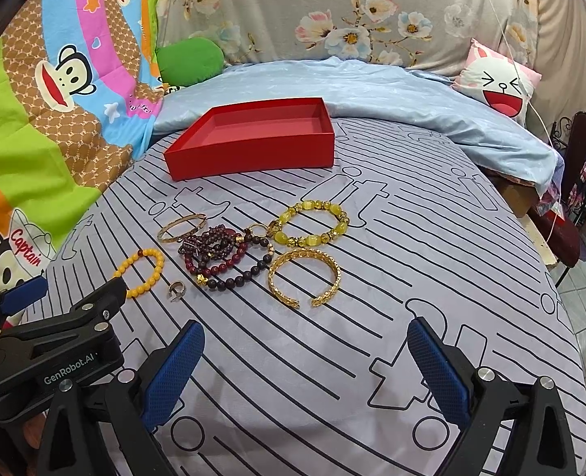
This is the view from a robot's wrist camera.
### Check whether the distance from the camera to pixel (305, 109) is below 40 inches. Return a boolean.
true

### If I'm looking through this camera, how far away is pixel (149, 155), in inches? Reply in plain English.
Approximately 17.8 inches.

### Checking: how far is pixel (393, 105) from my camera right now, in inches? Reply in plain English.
Around 19.5 inches.

